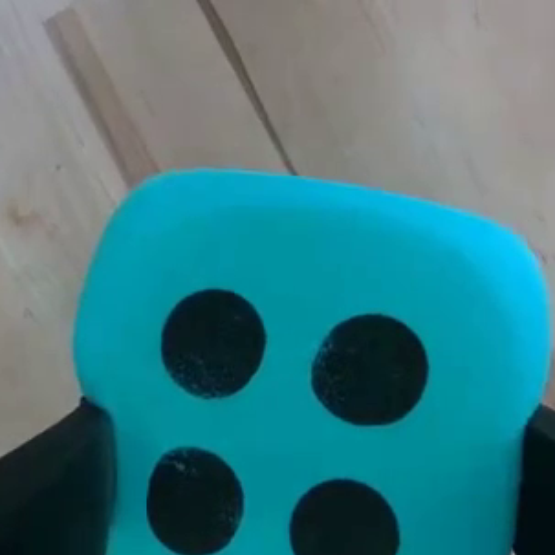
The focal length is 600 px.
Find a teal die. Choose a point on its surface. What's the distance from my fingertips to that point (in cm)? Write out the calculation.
Where the fingertips would meet: pixel (320, 427), depth: about 10.9 cm
Teal die: pixel (308, 407), depth: about 9.2 cm
Ahead = object depth - fingertip depth = 9.2 - 10.9 = -1.7 cm
Right of the fingertips: about -0.3 cm
Down from the fingertips: about -0.6 cm
Total distance = sqrt(ahead^2 + right^2 + down^2) = sqrt((-1.7)^2 + (-0.3)^2 + (-0.6)^2) = 1.8 cm
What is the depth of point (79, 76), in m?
0.176
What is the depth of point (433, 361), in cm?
9.0
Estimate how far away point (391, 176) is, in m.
0.170
